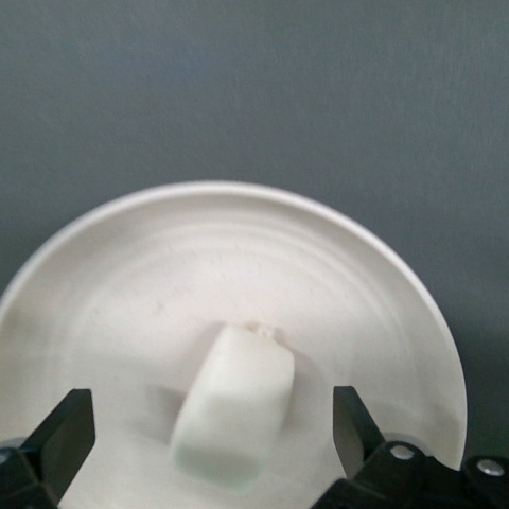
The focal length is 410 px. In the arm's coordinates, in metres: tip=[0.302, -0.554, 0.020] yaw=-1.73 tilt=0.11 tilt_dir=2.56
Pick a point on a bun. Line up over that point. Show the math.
Bun: at (232, 406)
Spot straight below the gripper: (215, 414)
Offset right in the image ≈ 0.007 m
Offset up in the image ≈ 0.004 m
Image right, in the arm's axes = (cos(yaw), sin(yaw)) = (cos(-1.73), sin(-1.73)) = (-0.159, -0.987)
Image up, in the arm's axes = (-sin(yaw), cos(yaw)) = (0.987, -0.159)
Move = offset right * image right + offset up * image up = 0.007 * (-0.159, -0.987) + 0.004 * (0.987, -0.159) = (0.003, -0.008) m
New position = tip + move = (0.302, -0.554) + (0.003, -0.008) = (0.305, -0.562) m
Distance to move = sqrt(0.003^2 + (-0.008)^2) = 0.009 m
Lined up already (within 0.02 m)? 0.009 < 0.02, so yes
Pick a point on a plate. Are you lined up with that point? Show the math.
Plate: at (110, 277)
Spot straight below the gripper: (215, 414)
Offset right in the image ≈ -0.048 m
Offset up in the image ≈ 0.051 m
Image right, in the arm's axes = (cos(yaw), sin(yaw)) = (cos(-1.73), sin(-1.73)) = (-0.159, -0.987)
Image up, in the arm's axes = (-sin(yaw), cos(yaw)) = (0.987, -0.159)
Move = offset right * image right + offset up * image up = -0.048 * (-0.159, -0.987) + 0.051 * (0.987, -0.159) = (0.058, 0.039) m
New position = tip + move = (0.302, -0.554) + (0.058, 0.039) = (0.360, -0.515) m
Distance to move = sqrt(0.058^2 + 0.039^2) = 0.070 m
Lined up (within 0.02 m)? 0.070 >= 0.02, so no
